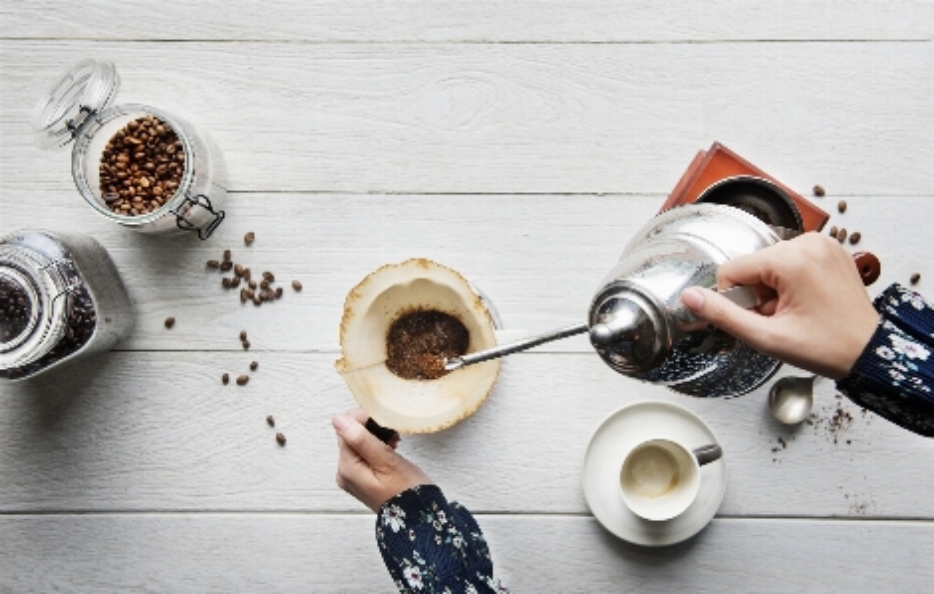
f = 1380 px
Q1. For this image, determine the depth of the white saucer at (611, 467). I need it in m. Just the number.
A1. 1.148

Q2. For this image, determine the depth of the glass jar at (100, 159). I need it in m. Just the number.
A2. 1.150

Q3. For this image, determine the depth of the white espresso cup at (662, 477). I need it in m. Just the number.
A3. 1.142

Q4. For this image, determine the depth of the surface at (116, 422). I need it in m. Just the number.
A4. 1.187

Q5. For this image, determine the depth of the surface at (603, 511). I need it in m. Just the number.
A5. 1.147

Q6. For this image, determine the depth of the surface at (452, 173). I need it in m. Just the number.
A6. 1.172

